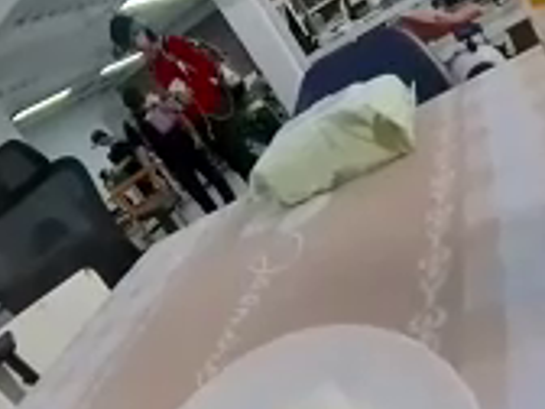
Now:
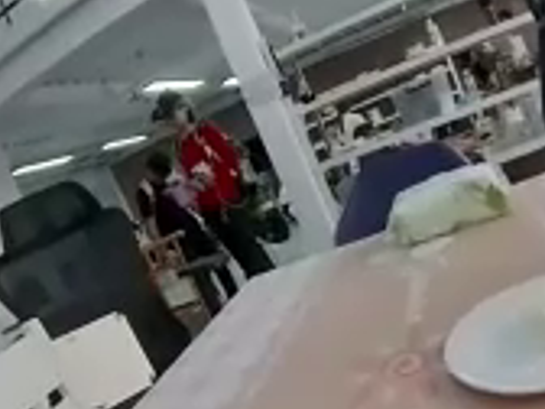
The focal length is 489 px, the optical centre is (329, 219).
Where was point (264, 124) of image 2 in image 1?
[240, 25]
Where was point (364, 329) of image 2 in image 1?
[162, 379]
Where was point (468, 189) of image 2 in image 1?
[347, 125]
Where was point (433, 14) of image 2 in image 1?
out of view
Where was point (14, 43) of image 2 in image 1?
out of view
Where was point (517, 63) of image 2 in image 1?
out of view
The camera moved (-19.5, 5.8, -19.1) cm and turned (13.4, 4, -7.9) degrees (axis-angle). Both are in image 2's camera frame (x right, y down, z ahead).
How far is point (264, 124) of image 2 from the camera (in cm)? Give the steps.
In image 1: (240, 25)
Lens distortion: too large to triangulate
Depth by eye ≈ 326.7 cm
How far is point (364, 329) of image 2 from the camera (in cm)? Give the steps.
In image 1: (162, 379)
Lens distortion: too large to triangulate
Depth by eye ≈ 47.8 cm
